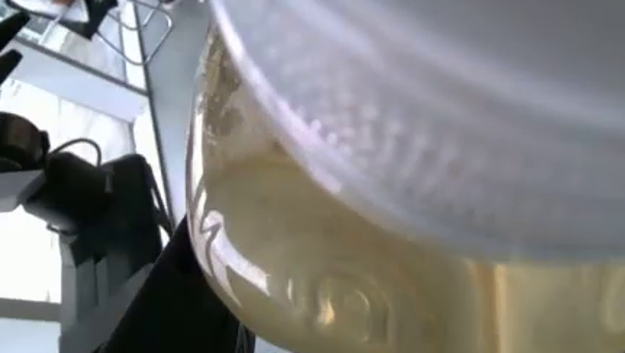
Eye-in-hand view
What distance separates the point at column 26, row 105 from the camera?
2.62 metres
In terms of depth, which comes first from the camera: the point at column 76, row 108 or the point at column 148, row 22?
The point at column 76, row 108
Quick one: depth of the point at column 135, row 21?
3.56 metres
Tell me the distance from the viewpoint to the point at column 76, row 111.
2.78 metres
